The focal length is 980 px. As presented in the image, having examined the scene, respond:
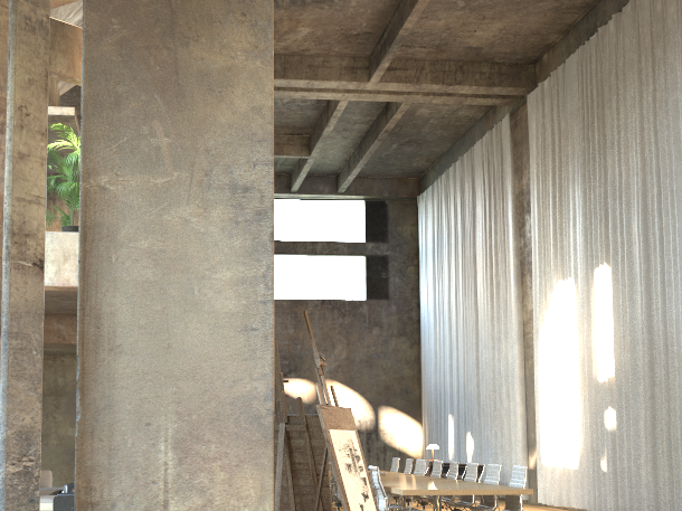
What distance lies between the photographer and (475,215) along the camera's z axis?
24858 millimetres

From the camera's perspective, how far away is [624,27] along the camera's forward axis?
57.7 feet

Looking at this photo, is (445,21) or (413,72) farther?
(413,72)

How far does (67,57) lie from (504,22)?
10427mm

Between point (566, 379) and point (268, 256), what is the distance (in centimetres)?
1464

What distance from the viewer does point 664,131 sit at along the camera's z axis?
16071 mm

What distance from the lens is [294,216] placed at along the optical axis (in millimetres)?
58858

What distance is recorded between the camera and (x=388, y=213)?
3071 centimetres

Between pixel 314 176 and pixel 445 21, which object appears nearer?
pixel 445 21

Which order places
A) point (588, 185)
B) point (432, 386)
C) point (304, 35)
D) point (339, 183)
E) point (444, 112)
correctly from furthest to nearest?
point (339, 183) → point (432, 386) → point (444, 112) → point (304, 35) → point (588, 185)

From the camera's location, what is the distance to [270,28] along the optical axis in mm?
5824

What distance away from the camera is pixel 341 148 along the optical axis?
27487mm

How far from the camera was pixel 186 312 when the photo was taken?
17.8 ft

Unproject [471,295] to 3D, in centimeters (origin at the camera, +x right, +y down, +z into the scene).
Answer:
(323, 103, 2493)

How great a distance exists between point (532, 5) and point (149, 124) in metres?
14.7

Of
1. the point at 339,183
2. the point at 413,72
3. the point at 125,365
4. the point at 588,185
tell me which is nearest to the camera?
the point at 125,365

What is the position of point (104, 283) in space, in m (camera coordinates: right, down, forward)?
(-1.31, 0.15, 5.37)

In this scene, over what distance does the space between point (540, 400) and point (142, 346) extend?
52.5ft

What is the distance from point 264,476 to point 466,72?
17.3 meters

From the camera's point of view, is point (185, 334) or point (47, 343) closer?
point (185, 334)

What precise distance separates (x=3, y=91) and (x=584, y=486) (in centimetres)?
1556

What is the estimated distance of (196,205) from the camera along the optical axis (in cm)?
555

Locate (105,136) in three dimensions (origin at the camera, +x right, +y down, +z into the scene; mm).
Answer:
(-1326, -667, 5523)
